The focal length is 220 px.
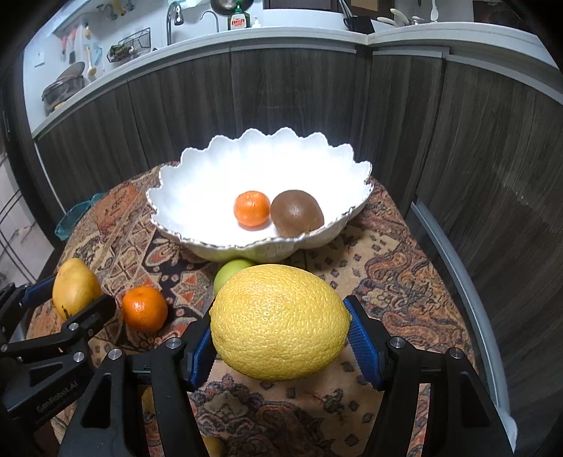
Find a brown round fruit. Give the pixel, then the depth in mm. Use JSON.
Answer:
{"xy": [297, 212], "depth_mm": 213}

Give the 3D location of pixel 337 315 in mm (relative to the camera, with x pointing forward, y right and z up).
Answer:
(82, 21, -29)

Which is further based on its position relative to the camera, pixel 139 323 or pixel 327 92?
pixel 327 92

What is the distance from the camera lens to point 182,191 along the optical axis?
0.931 ft

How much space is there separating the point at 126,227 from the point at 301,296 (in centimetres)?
32.7

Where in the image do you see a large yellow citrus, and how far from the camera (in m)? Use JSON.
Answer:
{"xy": [279, 321], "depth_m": 0.072}

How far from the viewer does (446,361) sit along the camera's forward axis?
5.5cm

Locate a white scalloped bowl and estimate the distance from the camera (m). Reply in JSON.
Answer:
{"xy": [197, 197], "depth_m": 0.299}

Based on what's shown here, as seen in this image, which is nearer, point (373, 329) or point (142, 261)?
point (373, 329)

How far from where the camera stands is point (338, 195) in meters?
0.28

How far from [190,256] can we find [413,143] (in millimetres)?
476

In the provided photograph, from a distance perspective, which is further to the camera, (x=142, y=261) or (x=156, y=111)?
(x=156, y=111)

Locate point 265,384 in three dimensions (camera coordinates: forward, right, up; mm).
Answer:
(144, -15, -112)

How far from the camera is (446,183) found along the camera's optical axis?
30.2 cm

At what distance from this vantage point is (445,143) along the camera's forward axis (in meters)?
0.28

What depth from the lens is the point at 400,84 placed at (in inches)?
14.28

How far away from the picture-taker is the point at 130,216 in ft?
0.97

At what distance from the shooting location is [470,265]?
0.834 ft

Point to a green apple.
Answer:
[228,272]

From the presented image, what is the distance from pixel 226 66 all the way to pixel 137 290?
0.69 m

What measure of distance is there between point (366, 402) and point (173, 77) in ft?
2.90

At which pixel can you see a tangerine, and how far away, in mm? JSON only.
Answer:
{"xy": [251, 208], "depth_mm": 243}
